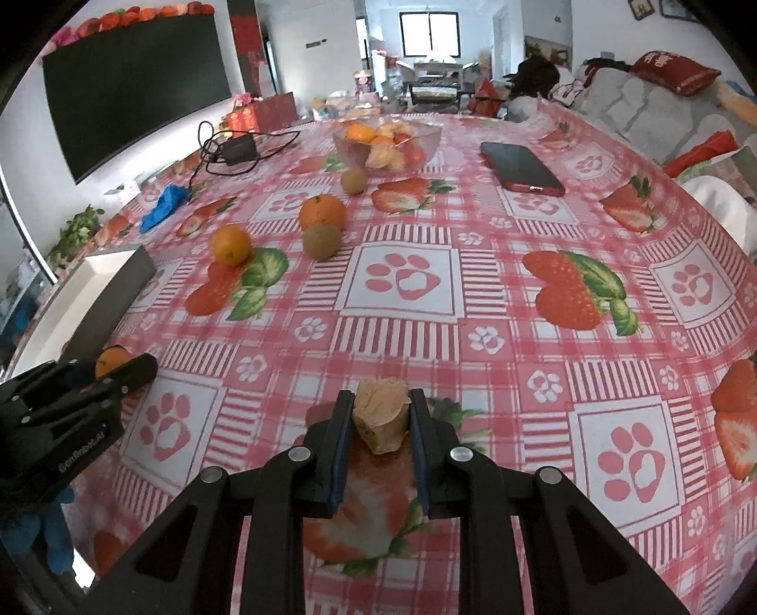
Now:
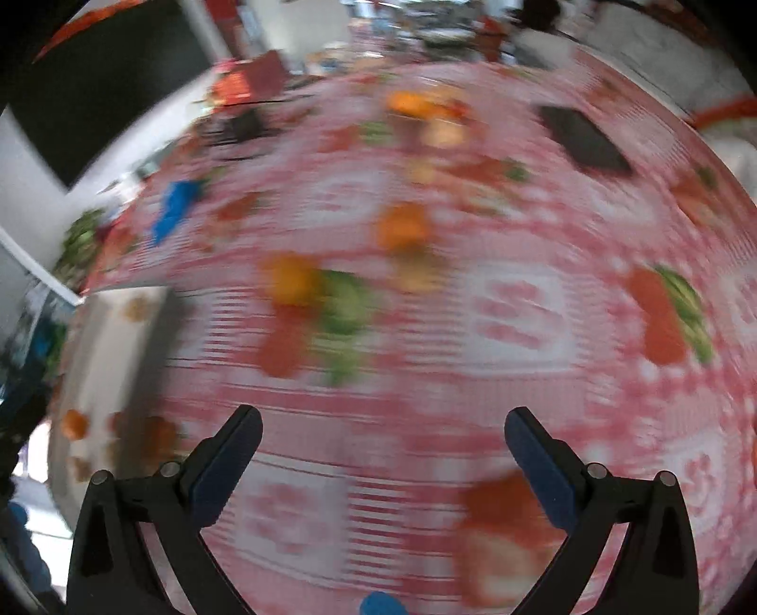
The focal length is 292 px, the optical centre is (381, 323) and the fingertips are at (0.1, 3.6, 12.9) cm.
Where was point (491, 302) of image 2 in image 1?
[383, 268]
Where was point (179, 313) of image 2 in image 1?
[147, 277]
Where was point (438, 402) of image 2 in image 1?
[313, 333]
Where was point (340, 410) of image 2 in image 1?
[236, 337]
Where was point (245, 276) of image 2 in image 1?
[201, 251]
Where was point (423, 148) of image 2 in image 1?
[365, 169]
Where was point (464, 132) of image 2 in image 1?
[404, 160]
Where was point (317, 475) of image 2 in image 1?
[202, 386]
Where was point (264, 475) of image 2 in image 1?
[163, 388]
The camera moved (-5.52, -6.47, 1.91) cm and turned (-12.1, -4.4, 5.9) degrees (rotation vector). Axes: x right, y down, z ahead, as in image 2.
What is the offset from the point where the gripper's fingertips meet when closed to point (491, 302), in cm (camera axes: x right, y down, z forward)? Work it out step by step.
Same point in image 1: (383, 268)
Lens distortion: small
With the camera's turn undone = (383, 268) rotated by (12.1, 4.4, -5.9) degrees = (397, 199)
Parallax in y = 199 - 302 = -103 px
Pixels from centre = 199 - 323 = -124 px
Depth = (focal length * move down - pixels from centre * move ahead) / parallax = (292 * (-6.47) - (-124) * 1.91) / (-103) = (-1889.24 - (-236.84)) / (-103) = -1652.4 / (-103) = 16.0 cm
Right of the camera ~ 6.3 cm
Down from the camera ~ -1.2 cm
From the fingertips = (right, down, depth) - fingertips = (6.3, -1.2, 16.0) - (0.1, 3.6, 12.9) = (6.2, -4.8, 3.1) cm
Is that point where the fingertips would close? no
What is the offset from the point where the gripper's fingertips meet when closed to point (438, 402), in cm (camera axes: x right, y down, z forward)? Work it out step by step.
Same point in image 1: (313, 333)
Lens distortion: small
With the camera's turn undone = (313, 333) rotated by (12.1, 4.4, -5.9) degrees = (334, 277)
Parallax in y = 277 - 402 = -125 px
Pixels from centre = 277 - 323 = -46 px
Depth = (focal length * move down - pixels from centre * move ahead) / parallax = (292 * (-6.47) - (-46) * 1.91) / (-125) = (-1889.24 - (-87.86)) / (-125) = -1801.38 / (-125) = 14.4 cm
Right of the camera ~ 2.9 cm
Down from the camera ~ 4.1 cm
From the fingertips = (right, down, depth) - fingertips = (2.9, 4.1, 14.4) - (0.1, 3.6, 12.9) = (2.8, 0.5, 1.5) cm
Is that point where the fingertips would close? maybe
